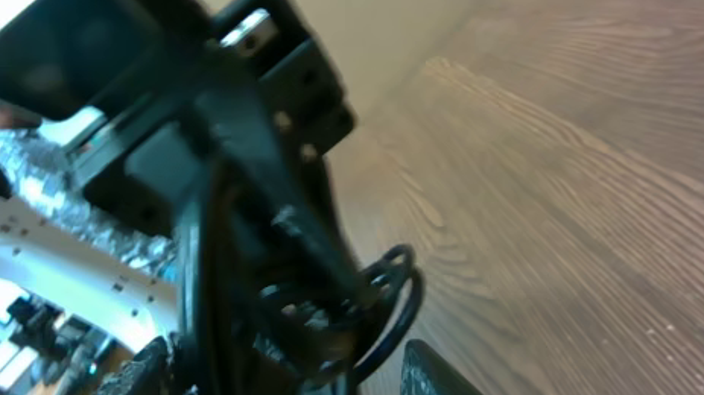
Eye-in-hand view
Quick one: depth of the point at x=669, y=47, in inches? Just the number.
18.9
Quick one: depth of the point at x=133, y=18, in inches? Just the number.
4.7
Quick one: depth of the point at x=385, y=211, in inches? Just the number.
26.2
